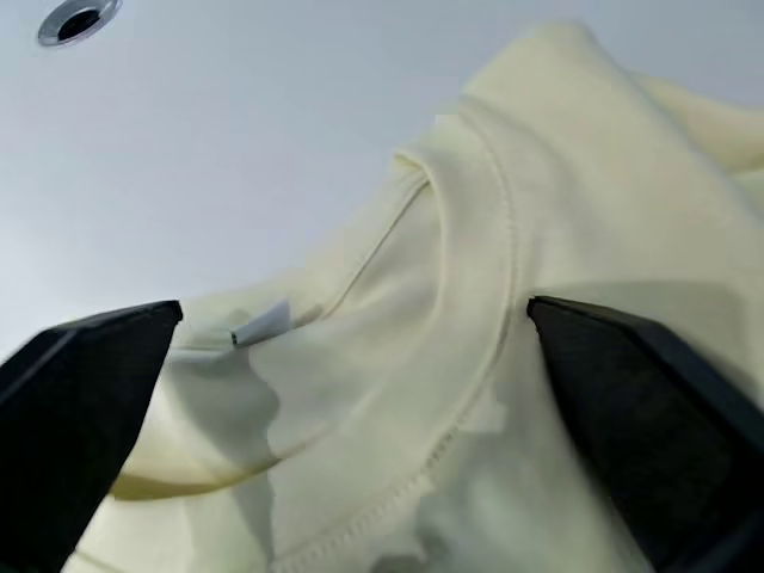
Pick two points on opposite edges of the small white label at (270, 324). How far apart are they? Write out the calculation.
Actual span ≈ 1.8 cm
Edges: (237, 346), (289, 313)
Apparent span = sqrt((289 - 237)^2 + (346 - 313)^2) = 62 px
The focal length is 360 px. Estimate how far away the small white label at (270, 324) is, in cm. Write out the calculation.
Depth = focal length * actual span / apparent span = 360 * 1.8 / 62 = 10.5 cm
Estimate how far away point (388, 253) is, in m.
0.11
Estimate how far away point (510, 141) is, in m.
0.12
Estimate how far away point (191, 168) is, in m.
0.17
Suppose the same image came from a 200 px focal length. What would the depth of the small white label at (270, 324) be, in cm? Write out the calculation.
Depth = focal length * actual span / apparent span = 200 * 1.8 / 62 = 5.8 cm
